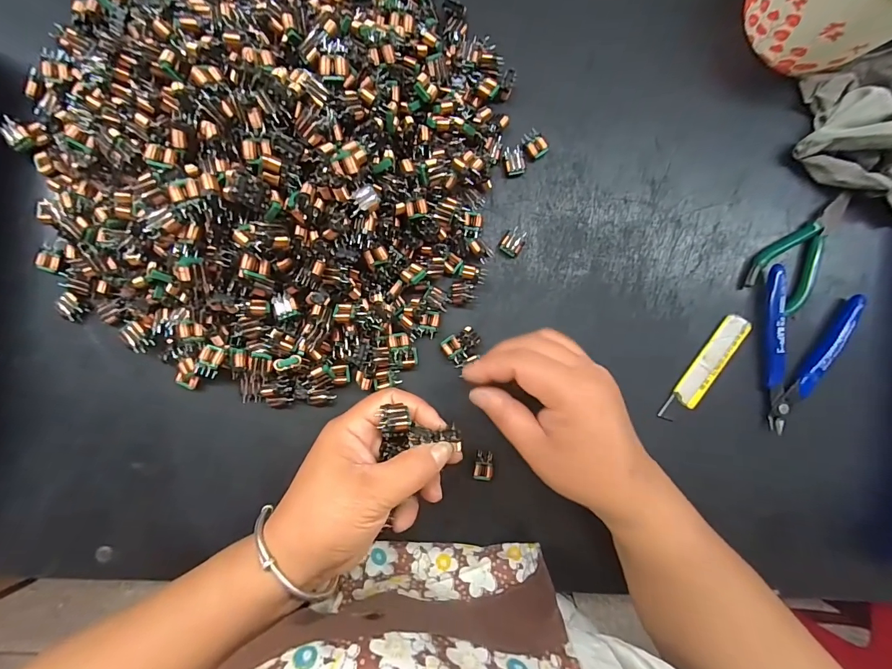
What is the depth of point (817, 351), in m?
0.302
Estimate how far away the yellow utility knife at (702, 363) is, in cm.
30.6
